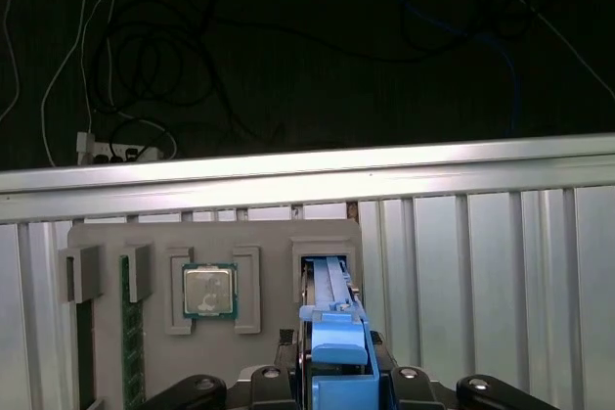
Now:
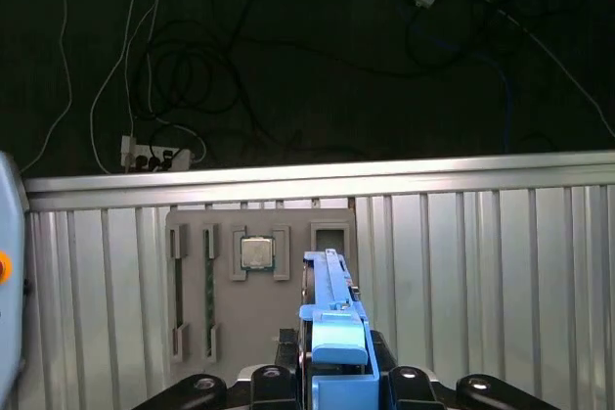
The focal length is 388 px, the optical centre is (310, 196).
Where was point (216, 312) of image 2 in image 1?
[147, 381]
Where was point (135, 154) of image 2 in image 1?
[94, 153]
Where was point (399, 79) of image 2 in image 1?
[394, 65]
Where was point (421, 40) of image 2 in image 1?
[418, 21]
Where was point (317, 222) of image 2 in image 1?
[301, 242]
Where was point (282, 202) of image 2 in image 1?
[245, 210]
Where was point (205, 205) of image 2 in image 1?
[128, 217]
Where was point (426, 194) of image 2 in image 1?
[465, 194]
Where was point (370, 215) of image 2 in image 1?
[381, 228]
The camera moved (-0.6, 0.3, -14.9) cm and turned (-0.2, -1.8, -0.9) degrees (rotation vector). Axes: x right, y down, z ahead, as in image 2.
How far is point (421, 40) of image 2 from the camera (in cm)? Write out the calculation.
Match in image 1: (418, 21)
Lens distortion: small
Without the rotation = (418, 21) rotated by (0.2, 1.8, 0.9) degrees = (434, 20)
Shift in y = 20 - 40 = -20 px
Pixels from centre = 20 - 196 = -176 px
Depth = (focal length * move down - pixels from centre * move ahead) / shift = (388 * 0.3 - (-176) * (-14.9)) / (-20) = (116.4 - 2622.4) / (-20) = -2506 / (-20) = 125.3 cm
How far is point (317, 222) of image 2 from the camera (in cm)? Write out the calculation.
Match in image 1: (301, 242)
Lens distortion: small
Without the rotation = (301, 242) rotated by (0.2, 1.8, 0.9) degrees = (312, 241)
Shift in y = 241 - 222 = 19 px
Pixels from centre = 241 - 196 = 45 px
Depth = (focal length * move down - pixels from centre * move ahead) / shift = (388 * 0.3 - 45 * (-14.9)) / 19 = (116.4 - (-670.5)) / 19 = 786.9 / 19 = 41.4 cm
